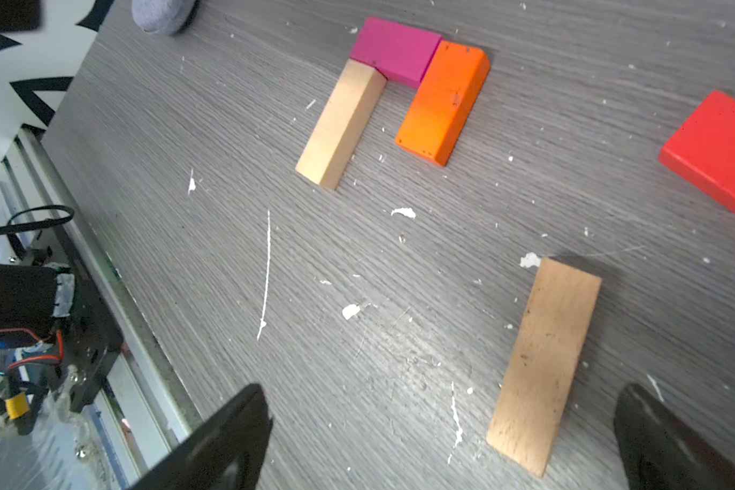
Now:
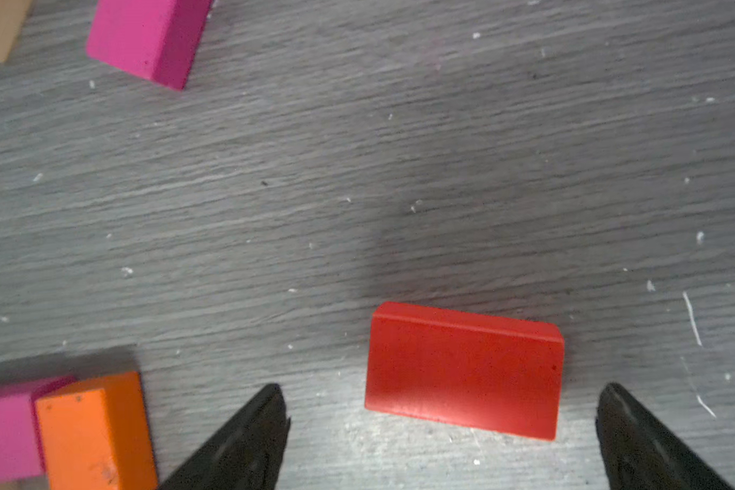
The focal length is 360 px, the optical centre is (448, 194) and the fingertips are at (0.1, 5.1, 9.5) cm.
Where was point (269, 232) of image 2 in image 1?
[640, 22]
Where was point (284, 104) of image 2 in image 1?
out of view
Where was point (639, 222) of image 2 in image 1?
out of view
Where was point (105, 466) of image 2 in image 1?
[457, 95]
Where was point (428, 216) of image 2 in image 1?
out of view
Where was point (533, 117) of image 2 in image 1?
out of view
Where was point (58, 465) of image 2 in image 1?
[430, 80]
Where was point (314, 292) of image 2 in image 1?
[648, 75]
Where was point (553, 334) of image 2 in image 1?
out of view
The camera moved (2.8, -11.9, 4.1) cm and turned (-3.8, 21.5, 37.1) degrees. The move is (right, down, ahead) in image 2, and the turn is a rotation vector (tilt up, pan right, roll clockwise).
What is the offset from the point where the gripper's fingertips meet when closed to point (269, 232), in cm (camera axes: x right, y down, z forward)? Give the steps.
Match in image 1: (640, 22)
Lens distortion: small
Corrected for the turn = (640, 22) rotated by (3.8, -21.5, -37.1) degrees = (361, -34)
Parallax in y = -34 − 232 = -266 px
Pixels from centre = -34 − 194 = -228 px
Depth = (focal length × move down − pixels from centre × move ahead) ÷ parallax = (360 × (-11.9) − (-228) × 4.1) ÷ (-266) = (-4284 − (-934.8)) ÷ (-266) = -3349.2 ÷ (-266) = 12.6 cm
Right of the camera = (x − centre x) × depth ÷ focal length = (269 − 448) × 12.6 ÷ 360 = -6.3 cm
Down from the camera = (y − centre y) × depth ÷ focal length = (232 − 194) × 12.6 ÷ 360 = 1.3 cm
From the fingertips = (right, down, depth) − fingertips = (-6.3, 1.3, 12.6) − (0.1, 5.1, 9.5) = (-6.4, -3.8, 3.1) cm
Between the fingers? no
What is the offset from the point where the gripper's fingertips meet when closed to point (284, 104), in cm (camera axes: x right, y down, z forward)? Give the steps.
Match in image 1: out of view, so can't triangulate
Estimated depth ≈ 13.2 cm
Right of the camera ≈ -6.0 cm
Down from the camera ≈ -3.1 cm
From the fingertips = (right, down, depth) − fingertips = (-6.0, -3.1, 13.2) − (0.1, 5.1, 9.5) = (-6.1, -8.2, 3.7) cm
Between the fingers? no
